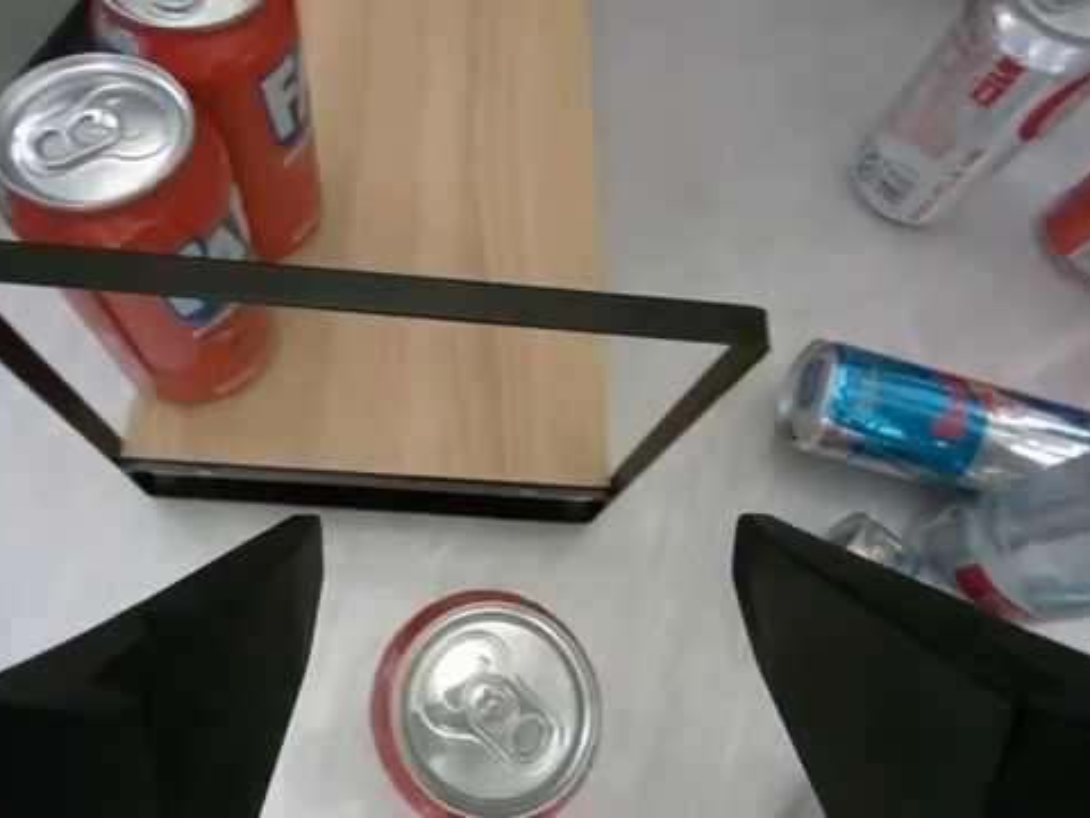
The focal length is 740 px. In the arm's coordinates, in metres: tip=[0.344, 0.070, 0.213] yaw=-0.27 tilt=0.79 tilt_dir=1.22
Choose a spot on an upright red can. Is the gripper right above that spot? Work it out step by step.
Upright red can: at (484, 710)
Spot straight below the gripper: (464, 643)
Offset right in the image ≈ 0.005 m
Offset up in the image ≈ -0.017 m
Image right, in the arm's axes = (cos(yaw), sin(yaw)) = (cos(-0.27), sin(-0.27)) = (0.964, -0.267)
Image up, in the arm's axes = (-sin(yaw), cos(yaw)) = (0.267, 0.964)
Move = offset right × image right + offset up × image up = 0.005 × (0.964, -0.267) + (-0.017) × (0.267, 0.964) = (0.000, -0.018) m
Goal = tip + move = (0.344, 0.070) + (0.000, -0.018) = (0.344, 0.052) m
Length of the move = √(0.000² + (-0.018)²) = 0.018 m
Lined up (within 0.02 m)? 0.018 < 0.02, so yes
